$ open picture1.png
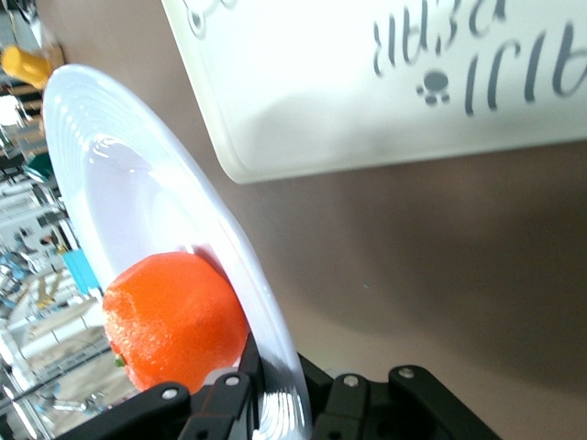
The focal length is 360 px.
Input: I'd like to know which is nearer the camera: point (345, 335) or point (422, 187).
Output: Point (422, 187)
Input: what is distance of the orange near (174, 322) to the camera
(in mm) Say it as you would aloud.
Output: One hundred fifty-one millimetres
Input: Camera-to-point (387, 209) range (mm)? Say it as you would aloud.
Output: Two hundred sixty-four millimetres
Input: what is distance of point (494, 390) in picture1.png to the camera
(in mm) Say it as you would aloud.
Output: Two hundred fifty-two millimetres
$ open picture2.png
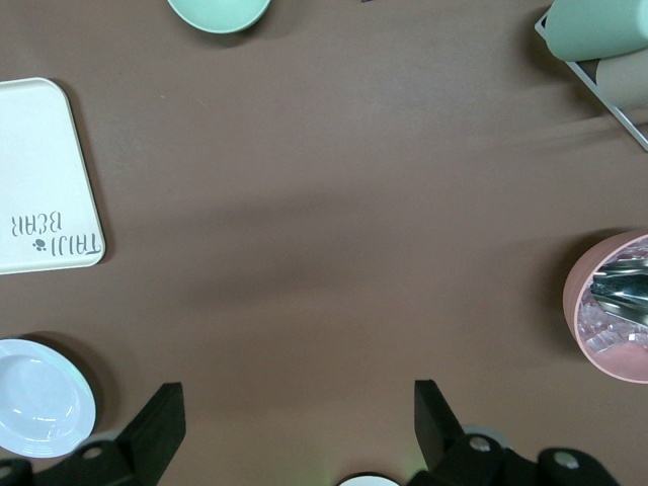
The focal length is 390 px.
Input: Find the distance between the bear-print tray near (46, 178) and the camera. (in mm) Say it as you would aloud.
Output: Five hundred sixty millimetres
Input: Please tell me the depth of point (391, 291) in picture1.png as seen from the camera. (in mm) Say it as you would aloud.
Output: Two hundred ninety-three millimetres
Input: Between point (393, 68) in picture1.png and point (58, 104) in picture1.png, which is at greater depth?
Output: Point (393, 68) in picture1.png
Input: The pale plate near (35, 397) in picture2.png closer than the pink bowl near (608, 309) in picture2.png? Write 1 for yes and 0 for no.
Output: 0
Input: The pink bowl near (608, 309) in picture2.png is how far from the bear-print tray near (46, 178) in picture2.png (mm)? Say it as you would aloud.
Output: Seven hundred ninety-three millimetres
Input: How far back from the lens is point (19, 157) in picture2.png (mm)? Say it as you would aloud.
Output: Five hundred fifty-four millimetres
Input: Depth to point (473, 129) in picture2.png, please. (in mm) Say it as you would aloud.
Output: Five hundred six millimetres
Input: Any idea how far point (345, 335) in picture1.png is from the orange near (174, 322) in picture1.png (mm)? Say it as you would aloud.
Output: Two hundred fifty-three millimetres
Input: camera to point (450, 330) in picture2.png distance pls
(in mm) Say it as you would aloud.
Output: Five hundred eighty millimetres
